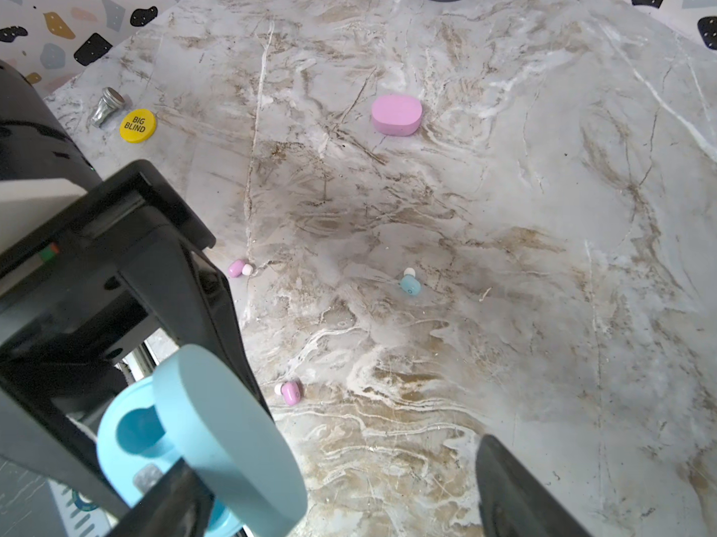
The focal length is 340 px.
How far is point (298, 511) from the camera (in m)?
0.096
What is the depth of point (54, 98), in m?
0.506
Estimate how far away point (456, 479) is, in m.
0.302
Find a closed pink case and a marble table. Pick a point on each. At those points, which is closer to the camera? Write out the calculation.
Closed pink case: pixel (396, 114), depth: about 39.5 cm
Marble table: pixel (550, 226), depth: about 35.9 cm
Comparison: 35.9 < 39.5
Answer: marble table
